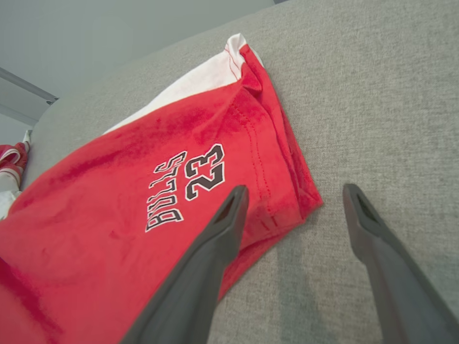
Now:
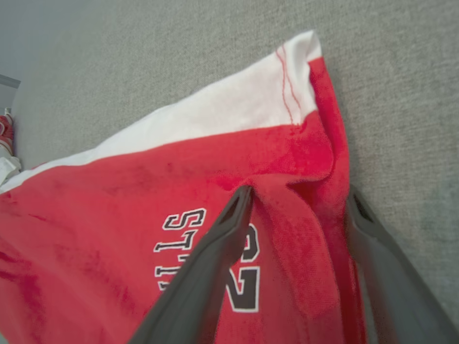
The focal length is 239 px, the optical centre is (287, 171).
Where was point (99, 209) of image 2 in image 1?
[85, 307]
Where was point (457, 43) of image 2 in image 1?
[444, 279]
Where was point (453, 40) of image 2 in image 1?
[441, 274]
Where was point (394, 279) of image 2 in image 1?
on the gripper
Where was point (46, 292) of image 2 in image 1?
out of view
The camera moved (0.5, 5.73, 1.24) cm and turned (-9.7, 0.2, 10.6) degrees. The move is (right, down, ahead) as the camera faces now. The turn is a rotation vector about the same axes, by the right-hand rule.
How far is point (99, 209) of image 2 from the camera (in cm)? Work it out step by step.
Match in image 1: (85, 307)
Lens distortion: too large to triangulate
Depth ≈ 14.1 cm
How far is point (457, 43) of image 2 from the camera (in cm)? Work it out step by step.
Match in image 1: (444, 279)
Lens distortion: small
Without the rotation = (444, 279) rotated by (9.7, -0.2, -10.6) degrees = (448, 205)
Disparity in y = 205 - 43 = 162 px
Pixels from centre = 205 - 171 = 34 px
Depth = (focal length * move down - pixels from centre * move ahead) / disparity = (239 * 5.73 - 34 * 1.24) / 162 = (1369.47 - 42.16) / 162 = 1327.31 / 162 = 8.2 cm
